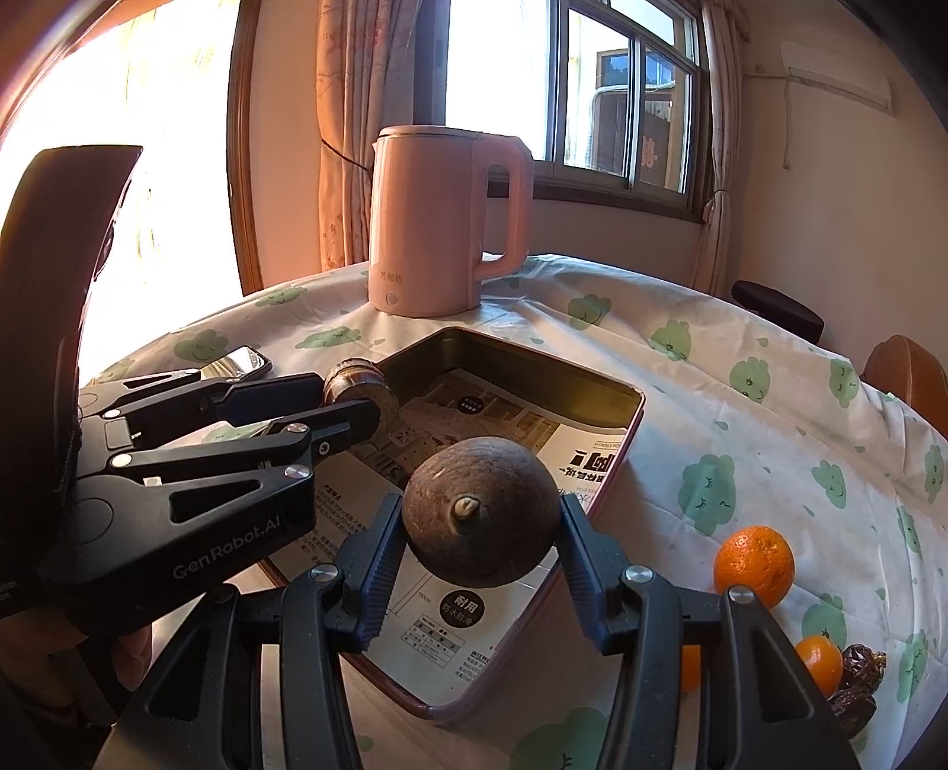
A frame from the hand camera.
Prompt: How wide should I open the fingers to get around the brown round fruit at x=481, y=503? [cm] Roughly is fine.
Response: Approx. 5 centimeters

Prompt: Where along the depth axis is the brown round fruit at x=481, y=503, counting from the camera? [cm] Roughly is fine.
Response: Approx. 9 centimeters

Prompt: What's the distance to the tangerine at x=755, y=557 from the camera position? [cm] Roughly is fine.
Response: Approx. 12 centimeters

